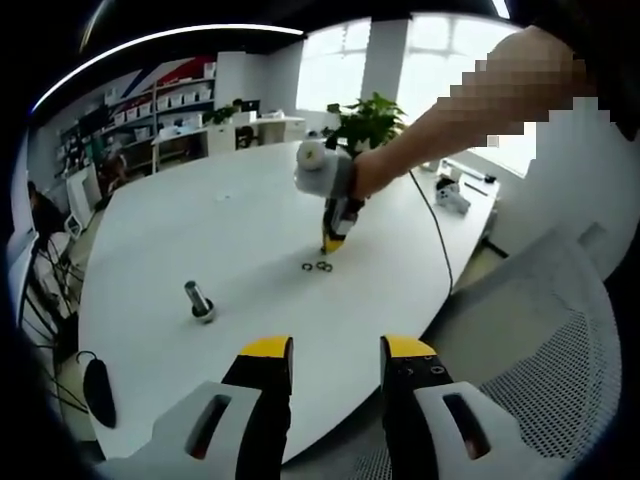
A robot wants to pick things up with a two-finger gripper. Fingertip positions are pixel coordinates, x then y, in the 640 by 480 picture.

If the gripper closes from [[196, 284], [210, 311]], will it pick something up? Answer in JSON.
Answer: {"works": true}

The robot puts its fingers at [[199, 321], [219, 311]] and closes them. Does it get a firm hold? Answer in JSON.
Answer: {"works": false, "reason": "misses"}

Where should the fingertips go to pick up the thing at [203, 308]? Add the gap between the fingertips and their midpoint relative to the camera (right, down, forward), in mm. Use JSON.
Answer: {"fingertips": [[184, 302], [210, 293]], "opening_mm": 43, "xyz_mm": [-189, 74, 244]}

